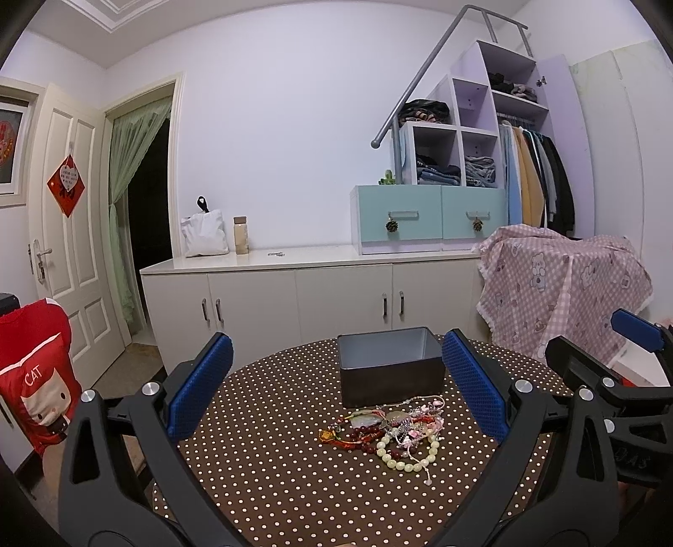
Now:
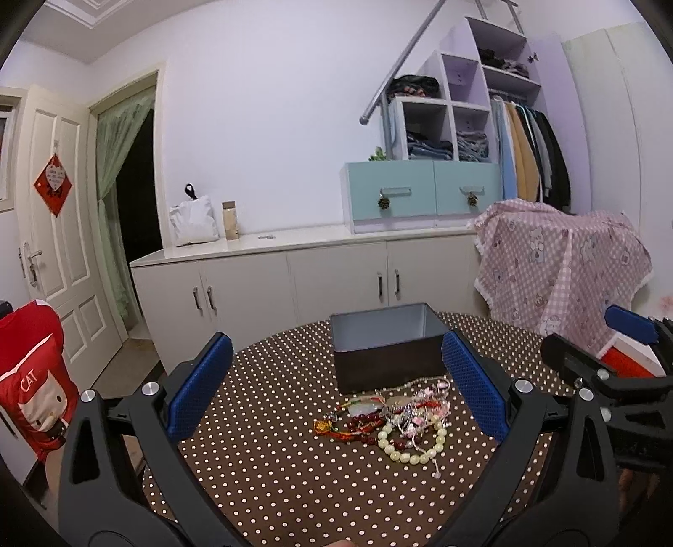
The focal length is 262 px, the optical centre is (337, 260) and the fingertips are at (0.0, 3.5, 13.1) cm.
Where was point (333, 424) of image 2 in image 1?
[336, 434]
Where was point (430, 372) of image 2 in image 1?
[427, 391]
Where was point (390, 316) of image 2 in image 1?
[393, 338]
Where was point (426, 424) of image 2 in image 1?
[421, 437]
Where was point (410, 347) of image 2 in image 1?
[410, 368]
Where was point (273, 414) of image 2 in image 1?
[281, 423]
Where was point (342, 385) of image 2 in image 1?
[346, 400]
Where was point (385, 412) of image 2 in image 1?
[384, 424]
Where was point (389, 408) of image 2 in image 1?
[388, 421]
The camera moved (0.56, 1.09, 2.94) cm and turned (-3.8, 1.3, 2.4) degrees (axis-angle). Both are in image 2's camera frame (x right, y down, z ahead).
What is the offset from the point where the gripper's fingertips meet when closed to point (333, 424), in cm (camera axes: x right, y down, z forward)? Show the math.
Same point in image 1: (336, 434)
Lens distortion: too large to triangulate
Depth: about 23.7 cm
Right of the camera: about -0.5 cm
Down from the camera: about 17.5 cm
Offset = (right, down, depth) - fingertips = (-0.5, 17.5, 23.7) - (0.0, 3.5, 13.1) = (-0.5, 14.0, 10.6) cm
Between the fingers? no
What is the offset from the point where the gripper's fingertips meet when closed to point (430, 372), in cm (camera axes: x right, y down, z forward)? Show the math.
Same point in image 1: (427, 391)
Lens distortion: too large to triangulate
Depth: about 28.9 cm
Right of the camera: about 11.5 cm
Down from the camera: about 14.0 cm
Offset = (right, down, depth) - fingertips = (11.5, 14.0, 28.9) - (0.0, 3.5, 13.1) = (11.5, 10.5, 15.8) cm
Between the fingers? no
